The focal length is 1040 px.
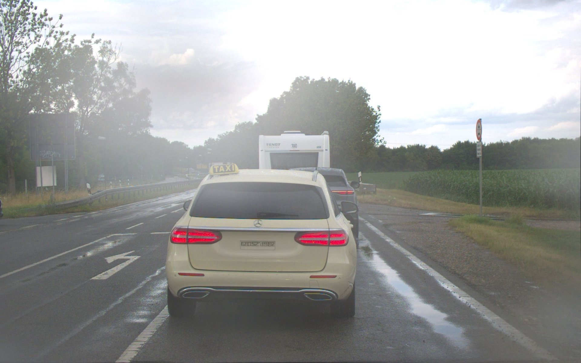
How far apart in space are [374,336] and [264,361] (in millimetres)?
1472

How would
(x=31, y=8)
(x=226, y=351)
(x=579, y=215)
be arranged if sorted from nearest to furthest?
(x=226, y=351) < (x=579, y=215) < (x=31, y=8)

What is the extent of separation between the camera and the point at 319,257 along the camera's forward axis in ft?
30.1

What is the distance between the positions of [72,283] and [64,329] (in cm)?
394

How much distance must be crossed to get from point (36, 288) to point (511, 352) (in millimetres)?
6843

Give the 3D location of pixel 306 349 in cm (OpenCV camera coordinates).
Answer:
(15, 145, 882)

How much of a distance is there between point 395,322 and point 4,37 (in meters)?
53.0

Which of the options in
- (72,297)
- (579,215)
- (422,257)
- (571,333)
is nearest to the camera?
(571,333)

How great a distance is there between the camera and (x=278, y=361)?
8232mm

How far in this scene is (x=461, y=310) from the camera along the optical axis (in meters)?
11.0

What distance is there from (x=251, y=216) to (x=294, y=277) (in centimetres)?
66

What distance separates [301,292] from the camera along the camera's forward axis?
9.06 metres

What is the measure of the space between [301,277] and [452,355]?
1.51 meters

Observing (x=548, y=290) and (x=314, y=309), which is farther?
(x=548, y=290)

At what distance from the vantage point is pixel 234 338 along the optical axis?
9.15 metres

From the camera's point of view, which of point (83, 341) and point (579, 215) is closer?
point (83, 341)

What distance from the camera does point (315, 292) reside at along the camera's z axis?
9083mm

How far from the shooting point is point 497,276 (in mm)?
15428

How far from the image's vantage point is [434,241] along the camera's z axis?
22.0 m

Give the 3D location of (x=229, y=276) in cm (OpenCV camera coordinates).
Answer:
(-52, 87, 915)

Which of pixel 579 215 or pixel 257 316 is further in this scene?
pixel 579 215

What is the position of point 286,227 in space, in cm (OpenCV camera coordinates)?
(-2, 43, 917)

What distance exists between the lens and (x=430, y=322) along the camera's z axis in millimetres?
10172
